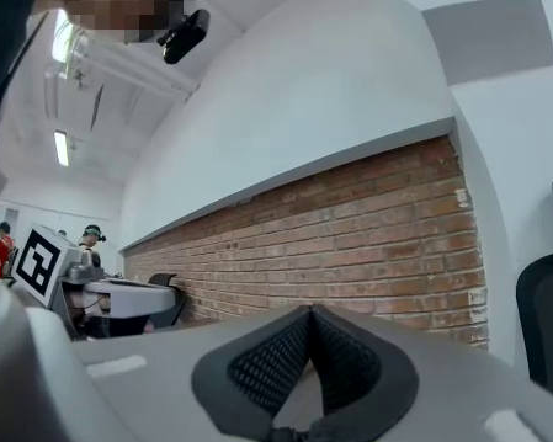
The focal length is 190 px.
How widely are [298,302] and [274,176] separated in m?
0.52

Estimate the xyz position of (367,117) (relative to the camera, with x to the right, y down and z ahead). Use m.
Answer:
(0.273, -0.324, 0.479)

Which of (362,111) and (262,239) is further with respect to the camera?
(262,239)

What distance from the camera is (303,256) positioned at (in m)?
0.73

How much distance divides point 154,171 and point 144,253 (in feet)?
3.83

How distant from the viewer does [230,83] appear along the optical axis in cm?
110.8

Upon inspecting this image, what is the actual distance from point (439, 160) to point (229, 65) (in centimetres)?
158.8

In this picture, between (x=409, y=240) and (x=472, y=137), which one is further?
(x=409, y=240)

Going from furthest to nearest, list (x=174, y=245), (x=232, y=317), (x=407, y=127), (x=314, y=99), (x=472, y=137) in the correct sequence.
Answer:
1. (x=174, y=245)
2. (x=232, y=317)
3. (x=314, y=99)
4. (x=407, y=127)
5. (x=472, y=137)

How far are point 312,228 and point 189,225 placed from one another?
1103 mm

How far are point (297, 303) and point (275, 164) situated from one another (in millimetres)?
569

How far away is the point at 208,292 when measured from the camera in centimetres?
116.6

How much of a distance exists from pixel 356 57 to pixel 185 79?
1.74 metres

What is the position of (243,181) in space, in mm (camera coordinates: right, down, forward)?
(-151, -174, 822)

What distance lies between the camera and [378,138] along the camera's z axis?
17.99 inches

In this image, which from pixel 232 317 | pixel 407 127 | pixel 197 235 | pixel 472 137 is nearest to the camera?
pixel 472 137

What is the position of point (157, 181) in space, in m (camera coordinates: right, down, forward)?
(-1.253, -0.392, 1.798)

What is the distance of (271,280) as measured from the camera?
831mm

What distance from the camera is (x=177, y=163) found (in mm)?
1441

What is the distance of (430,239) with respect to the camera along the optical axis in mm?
437

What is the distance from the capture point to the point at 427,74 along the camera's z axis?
0.34 metres

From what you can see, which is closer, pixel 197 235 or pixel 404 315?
pixel 404 315

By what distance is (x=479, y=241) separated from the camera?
33.6cm
